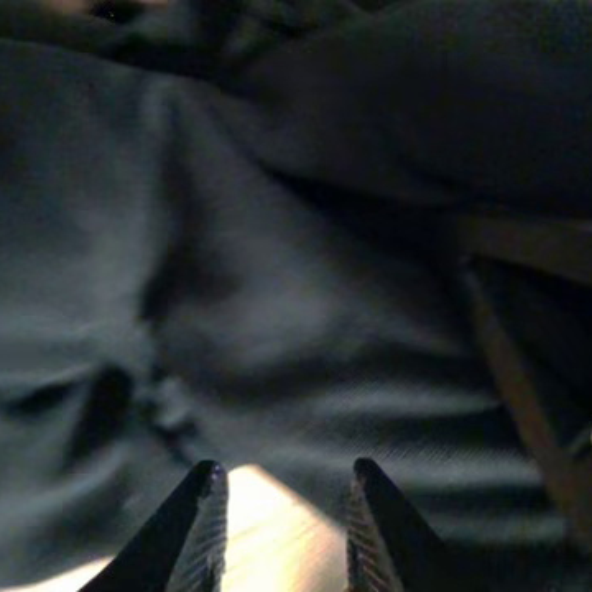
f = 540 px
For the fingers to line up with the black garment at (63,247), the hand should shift 6.9 cm left.
